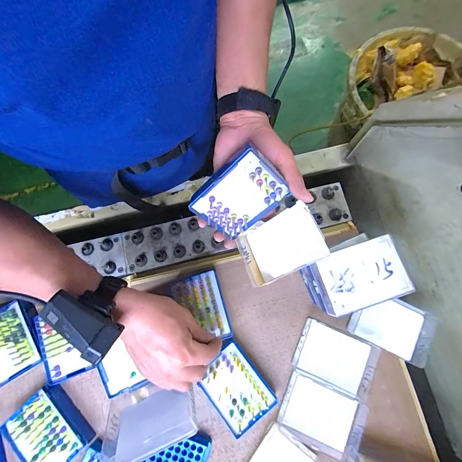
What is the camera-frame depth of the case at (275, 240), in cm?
32.2
